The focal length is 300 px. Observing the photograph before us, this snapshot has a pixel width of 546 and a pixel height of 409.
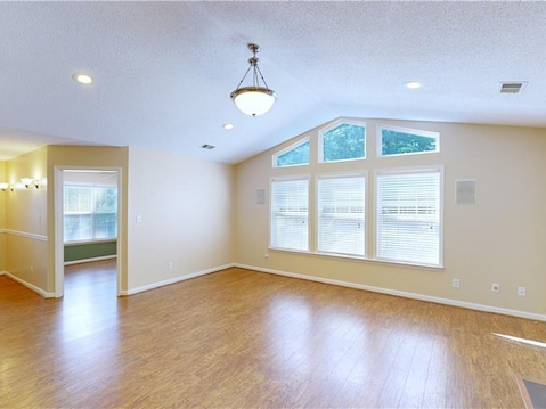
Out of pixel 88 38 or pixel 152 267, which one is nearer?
pixel 88 38

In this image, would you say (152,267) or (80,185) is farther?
(80,185)

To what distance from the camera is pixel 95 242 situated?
25.1 ft

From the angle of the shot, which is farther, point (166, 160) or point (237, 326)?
point (166, 160)

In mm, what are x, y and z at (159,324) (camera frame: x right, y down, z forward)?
(-1420, 1483, 3686)

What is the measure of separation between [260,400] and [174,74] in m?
3.20

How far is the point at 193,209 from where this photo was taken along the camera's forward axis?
5.96 meters

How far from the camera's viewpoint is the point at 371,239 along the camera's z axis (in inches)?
204

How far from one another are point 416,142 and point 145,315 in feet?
15.6

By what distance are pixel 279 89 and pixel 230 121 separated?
1105 mm

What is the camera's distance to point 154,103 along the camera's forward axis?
3.71m

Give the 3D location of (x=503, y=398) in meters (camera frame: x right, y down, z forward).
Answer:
(1.76, 1.49, 2.37)

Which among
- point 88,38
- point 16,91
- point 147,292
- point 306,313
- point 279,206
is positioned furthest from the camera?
point 279,206

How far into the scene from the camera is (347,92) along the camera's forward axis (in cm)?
383

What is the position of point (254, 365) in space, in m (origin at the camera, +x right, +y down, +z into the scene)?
(-0.18, 1.49, 2.79)

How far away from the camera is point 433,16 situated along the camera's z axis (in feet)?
6.52

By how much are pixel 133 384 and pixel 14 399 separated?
2.76ft

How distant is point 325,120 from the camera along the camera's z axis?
5.45 m

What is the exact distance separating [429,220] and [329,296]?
6.34ft

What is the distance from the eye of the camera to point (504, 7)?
181 cm

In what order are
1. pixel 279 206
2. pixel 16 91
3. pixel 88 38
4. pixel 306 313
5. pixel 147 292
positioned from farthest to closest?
pixel 279 206 > pixel 147 292 > pixel 306 313 > pixel 16 91 > pixel 88 38

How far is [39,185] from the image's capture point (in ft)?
15.8

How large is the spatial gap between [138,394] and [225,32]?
3081 millimetres
